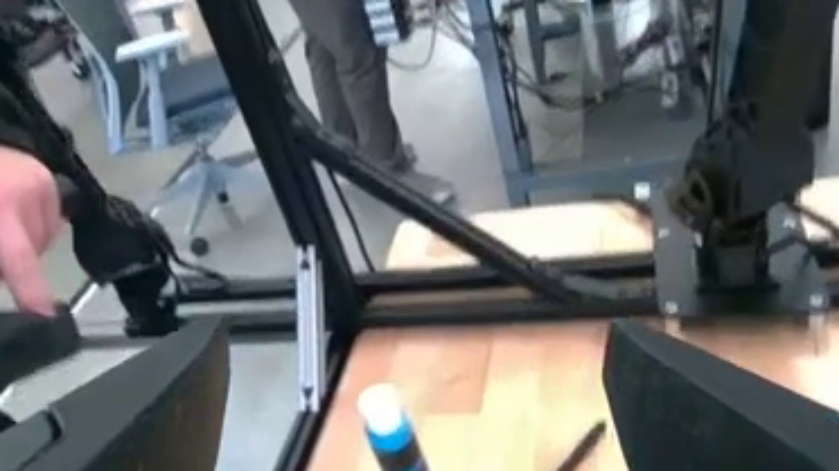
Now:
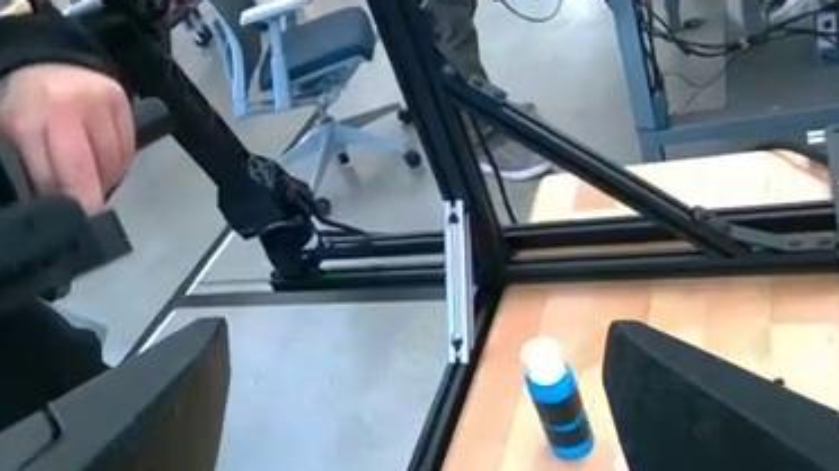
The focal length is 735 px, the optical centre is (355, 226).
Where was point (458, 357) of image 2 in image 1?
[309, 405]
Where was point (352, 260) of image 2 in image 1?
[208, 306]
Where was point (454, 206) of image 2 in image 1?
[306, 252]
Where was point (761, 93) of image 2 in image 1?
[614, 144]
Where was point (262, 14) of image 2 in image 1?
[140, 51]
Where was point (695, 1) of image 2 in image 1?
[559, 55]
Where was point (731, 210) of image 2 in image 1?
[564, 261]
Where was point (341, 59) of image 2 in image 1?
[220, 98]
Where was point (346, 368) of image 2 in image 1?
hidden
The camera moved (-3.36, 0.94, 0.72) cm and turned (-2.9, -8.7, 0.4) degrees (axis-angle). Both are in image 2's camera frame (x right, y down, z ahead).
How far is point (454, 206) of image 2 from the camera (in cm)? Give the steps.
Match in image 1: (306, 252)
Lens distortion: small
Without the rotation = (306, 252) rotated by (2.9, 8.7, -0.4) degrees = (418, 215)
Parallax in x = 418 - 454 = -36 px
Pixels from centre = 418 - 355 = 63 px
Depth = (focal length * move right - pixels from centre * move ahead) / parallax = (735 * (-3.36) - 63 * 0.72) / (-36) = (-2469.6 - 45.36) / (-36) = -2514.96 / (-36) = 69.9 cm
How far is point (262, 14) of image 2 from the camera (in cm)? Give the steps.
Match in image 1: (140, 51)
Lens distortion: small
Without the rotation = (140, 51) rotated by (2.9, 8.7, -0.4) degrees = (254, 19)
Parallax in x = 254 - 262 = -8 px, too small to triangulate
Estimated depth ≈ 248.1 cm
